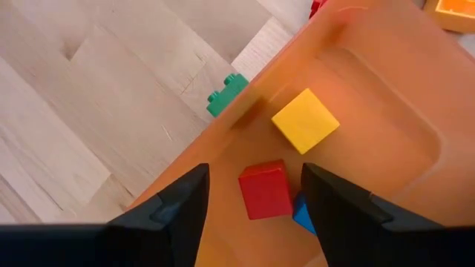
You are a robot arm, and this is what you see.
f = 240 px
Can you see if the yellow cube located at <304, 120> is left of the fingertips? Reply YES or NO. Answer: NO.
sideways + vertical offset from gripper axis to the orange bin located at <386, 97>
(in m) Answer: 0.093 metres right and 0.021 metres up.
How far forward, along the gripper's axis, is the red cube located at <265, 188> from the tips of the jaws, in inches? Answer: About 1.4 inches.
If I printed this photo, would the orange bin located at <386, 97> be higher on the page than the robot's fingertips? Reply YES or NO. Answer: YES.
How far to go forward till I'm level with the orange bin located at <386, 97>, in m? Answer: About 0.068 metres.
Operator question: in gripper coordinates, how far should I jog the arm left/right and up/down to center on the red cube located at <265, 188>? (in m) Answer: 0.008 metres right and 0.031 metres down.
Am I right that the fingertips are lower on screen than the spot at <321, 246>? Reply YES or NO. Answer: NO.
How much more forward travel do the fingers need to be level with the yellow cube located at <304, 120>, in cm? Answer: About 4.5 centimetres.
